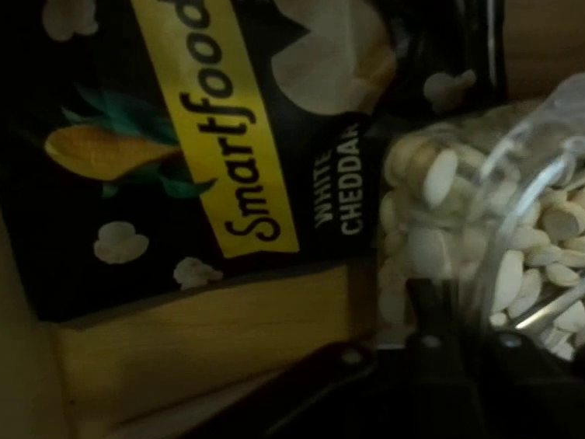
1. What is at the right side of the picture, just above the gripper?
It is a clear plastic package filled with many small, pale, rounded pieces.
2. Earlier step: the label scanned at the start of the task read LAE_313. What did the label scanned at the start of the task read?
LAE_313
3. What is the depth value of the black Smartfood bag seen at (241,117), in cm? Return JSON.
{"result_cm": 16.8}
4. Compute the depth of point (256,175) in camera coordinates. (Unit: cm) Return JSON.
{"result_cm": 17.7}
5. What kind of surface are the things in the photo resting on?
They are resting on a brown, wooden-looking surface.
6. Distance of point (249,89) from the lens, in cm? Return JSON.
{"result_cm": 16.6}
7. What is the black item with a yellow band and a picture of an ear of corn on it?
It is a bag of Smartfood white cheddar popcorn.
